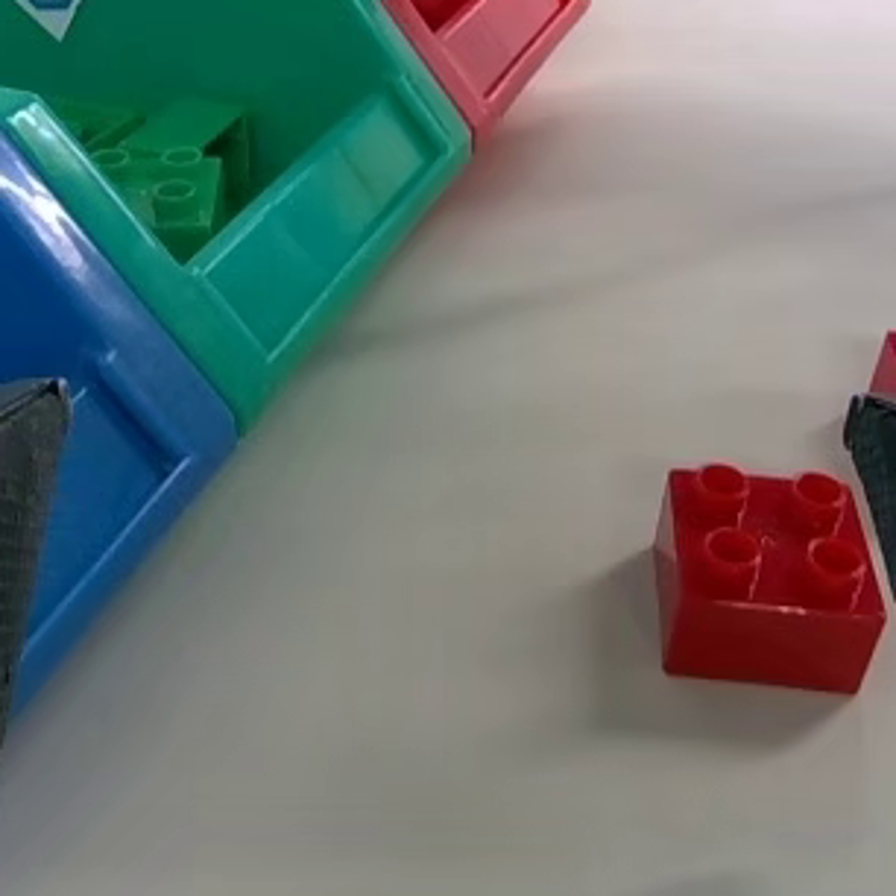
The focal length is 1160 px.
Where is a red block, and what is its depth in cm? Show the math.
Pixel: (768, 587)
Edge pixels: (760, 681), (781, 483)
Size in the image = √((781 − 760)² + (681 − 483)²) = 199 px
Physical size ≈ 3.5 cm
Depth = focal length × physical size ÷ size in the image = 1160 × 3.5 ÷ 199 = 20.4 cm
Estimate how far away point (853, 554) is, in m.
0.19
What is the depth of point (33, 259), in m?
0.18
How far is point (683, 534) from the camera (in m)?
0.20
